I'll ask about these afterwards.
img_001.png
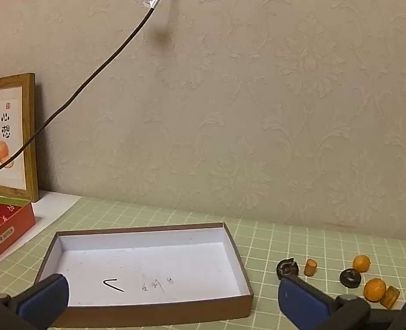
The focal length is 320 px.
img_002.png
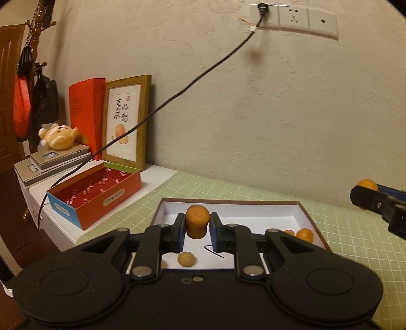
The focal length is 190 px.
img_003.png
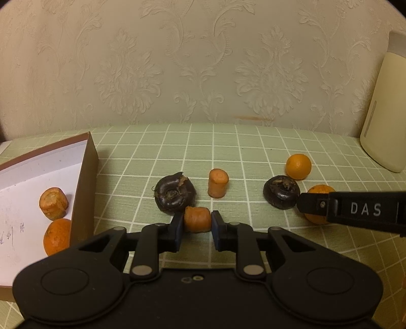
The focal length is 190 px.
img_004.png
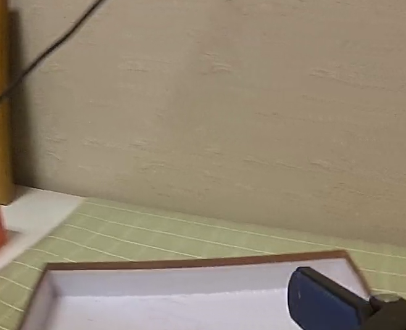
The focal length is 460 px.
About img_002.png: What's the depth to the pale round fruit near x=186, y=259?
About 28.5cm.
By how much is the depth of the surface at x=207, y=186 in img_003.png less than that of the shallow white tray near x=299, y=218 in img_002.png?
18.3cm.
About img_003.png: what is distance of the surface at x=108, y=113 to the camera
About 33.5cm.
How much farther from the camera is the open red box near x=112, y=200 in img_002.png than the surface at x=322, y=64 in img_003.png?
18.2cm.
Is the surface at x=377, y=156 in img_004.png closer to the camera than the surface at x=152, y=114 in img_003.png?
No.
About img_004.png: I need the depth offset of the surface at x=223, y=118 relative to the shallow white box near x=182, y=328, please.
About 17.9cm.
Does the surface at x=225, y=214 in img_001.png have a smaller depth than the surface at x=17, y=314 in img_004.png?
No.
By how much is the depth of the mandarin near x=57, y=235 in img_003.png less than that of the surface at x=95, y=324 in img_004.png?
32.2cm.
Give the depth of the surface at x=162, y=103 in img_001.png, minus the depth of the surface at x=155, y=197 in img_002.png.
19.5cm.
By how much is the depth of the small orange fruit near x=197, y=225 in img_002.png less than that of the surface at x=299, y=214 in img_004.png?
47.4cm.
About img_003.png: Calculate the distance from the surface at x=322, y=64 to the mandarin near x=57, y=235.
About 43.2cm.
